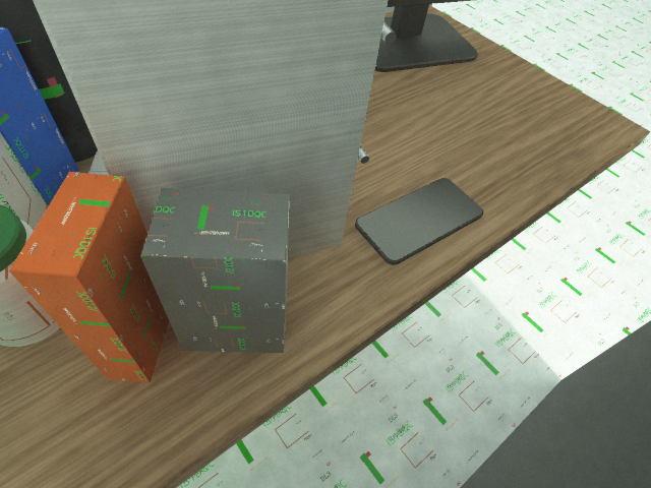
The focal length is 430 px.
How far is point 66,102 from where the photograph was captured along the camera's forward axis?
0.483 metres

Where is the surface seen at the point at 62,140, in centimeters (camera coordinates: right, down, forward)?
(-30.4, -11.9, 49.2)

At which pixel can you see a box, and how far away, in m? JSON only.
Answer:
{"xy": [221, 267], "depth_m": 0.292}

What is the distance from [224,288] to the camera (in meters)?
0.314

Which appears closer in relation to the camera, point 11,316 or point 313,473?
point 11,316

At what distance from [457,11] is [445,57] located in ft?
6.580

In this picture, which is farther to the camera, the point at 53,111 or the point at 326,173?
the point at 53,111

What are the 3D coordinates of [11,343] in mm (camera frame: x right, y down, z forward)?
(-280, 89, 380)

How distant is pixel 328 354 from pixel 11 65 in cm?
40.9

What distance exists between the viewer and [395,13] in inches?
30.34

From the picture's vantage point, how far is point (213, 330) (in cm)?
37.0

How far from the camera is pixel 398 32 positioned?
781mm

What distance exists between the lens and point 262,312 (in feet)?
1.130

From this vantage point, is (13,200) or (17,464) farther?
(13,200)

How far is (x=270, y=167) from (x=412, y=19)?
0.573 metres

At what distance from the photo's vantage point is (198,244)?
0.948 feet

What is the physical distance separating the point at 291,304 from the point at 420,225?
18.7 centimetres

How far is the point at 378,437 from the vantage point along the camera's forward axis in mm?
996

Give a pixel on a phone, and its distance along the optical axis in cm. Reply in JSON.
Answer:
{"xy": [417, 220], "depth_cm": 51.9}
